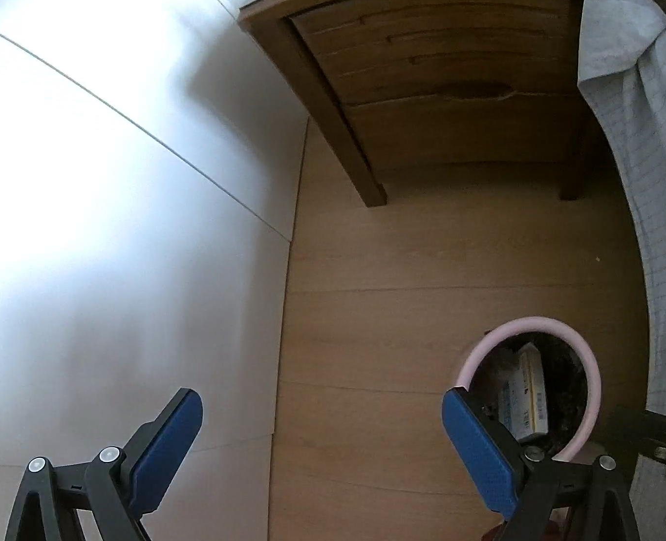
How far off is the spot at pixel x=495, y=307 from whoever took this picture? In centimeters, please.
The spot at pixel x=495, y=307 sits about 48.5cm away.

how far is the spot at pixel x=187, y=374 from the spot at pixel x=223, y=145 in real life
In centimeters, please.
Around 38.4cm, point to point.

Depth to the spot at pixel x=421, y=236, please. In centimeters, please.
57.8cm from the camera.

Checking: how far is the spot at pixel x=307, y=505 from my camera right now? In centimeters, please.
Estimated at 47.5cm.

For the spot at pixel x=290, y=450 and the spot at pixel x=187, y=374, how much farther from the camera is the first? In centimeters, please.
Roughly 15.5cm.

Which object, the spot at pixel x=360, y=80 or the spot at pixel x=223, y=145, has more distance to the camera?
The spot at pixel x=223, y=145, by depth.

Find the distance between the spot at pixel x=307, y=505 and the spot at pixel x=360, y=80. In centimeters, please.
About 73.8cm apart.

